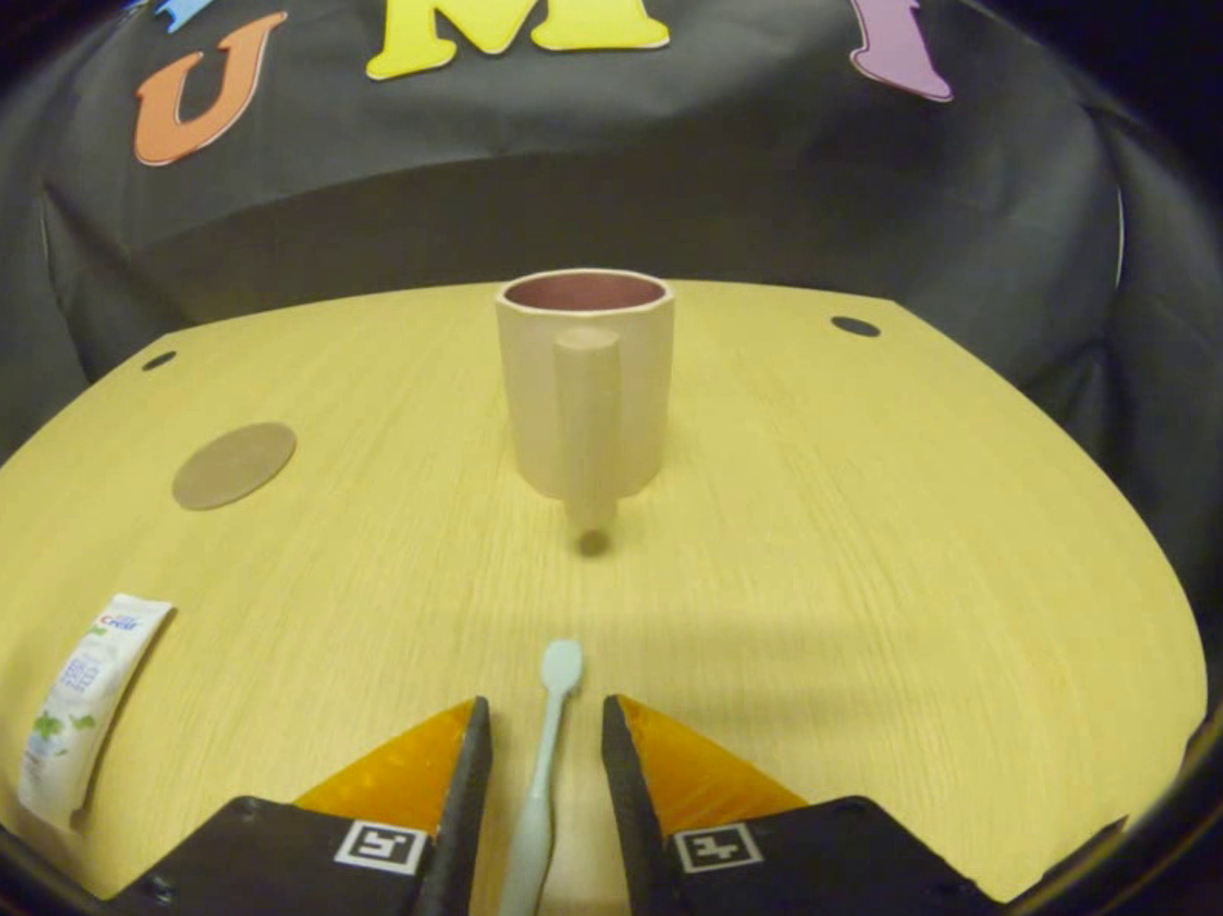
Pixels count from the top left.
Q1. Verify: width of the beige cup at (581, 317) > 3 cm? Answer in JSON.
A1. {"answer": true}

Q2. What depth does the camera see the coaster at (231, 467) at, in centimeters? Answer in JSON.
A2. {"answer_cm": 27.3}

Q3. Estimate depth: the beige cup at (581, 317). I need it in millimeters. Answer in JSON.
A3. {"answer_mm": 164}

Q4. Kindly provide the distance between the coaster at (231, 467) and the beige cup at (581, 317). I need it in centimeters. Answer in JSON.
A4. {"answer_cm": 25.1}

